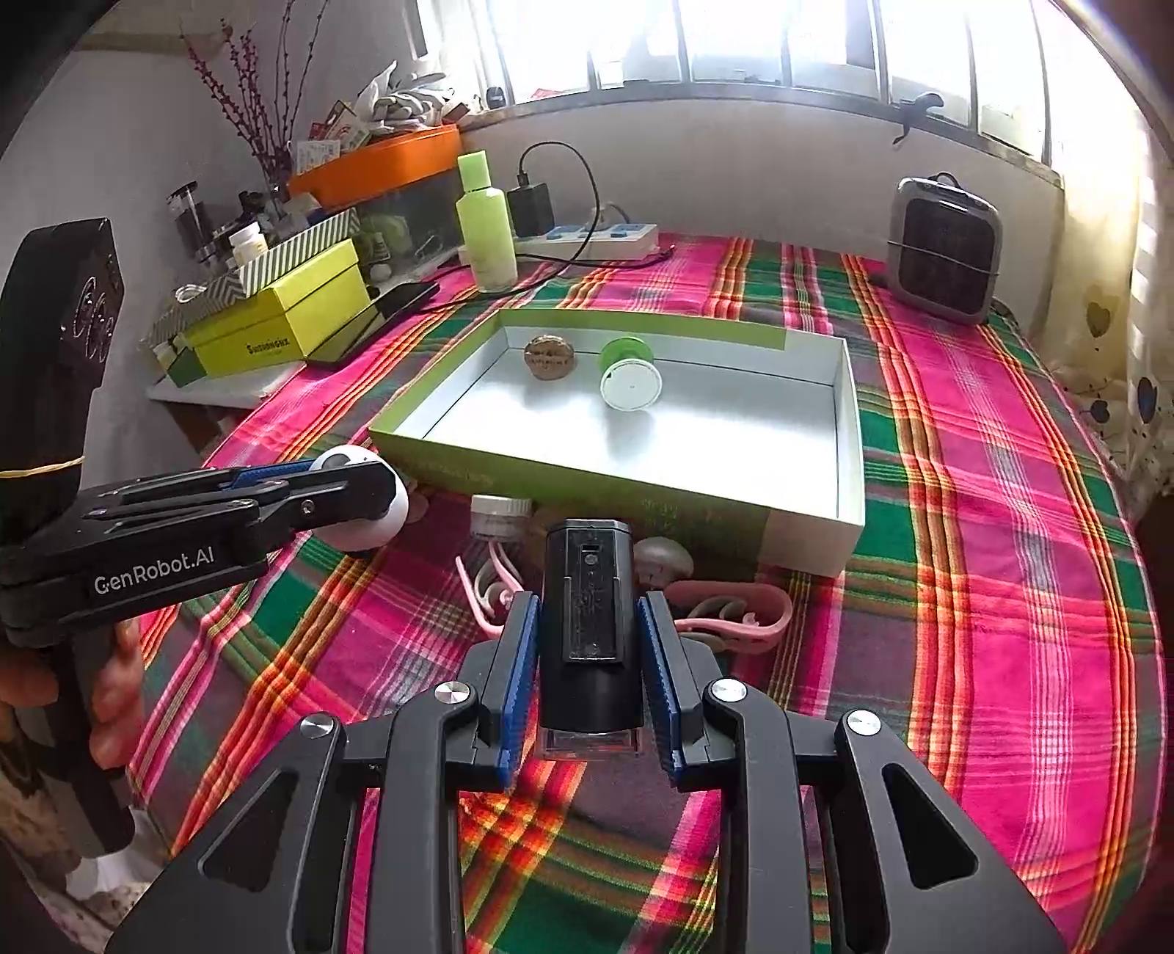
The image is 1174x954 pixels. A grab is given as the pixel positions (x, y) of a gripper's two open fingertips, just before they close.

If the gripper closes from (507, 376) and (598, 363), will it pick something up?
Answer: Yes

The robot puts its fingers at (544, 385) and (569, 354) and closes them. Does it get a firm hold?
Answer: Yes

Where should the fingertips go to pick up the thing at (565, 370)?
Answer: [[512, 371], [594, 368]]

